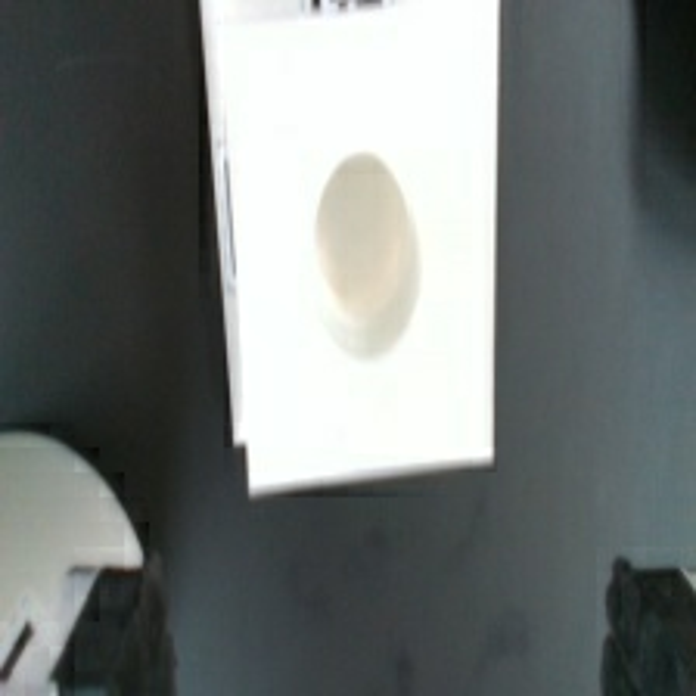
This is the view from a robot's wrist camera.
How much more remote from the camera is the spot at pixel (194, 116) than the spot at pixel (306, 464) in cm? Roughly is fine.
Depth difference is 5 centimeters.
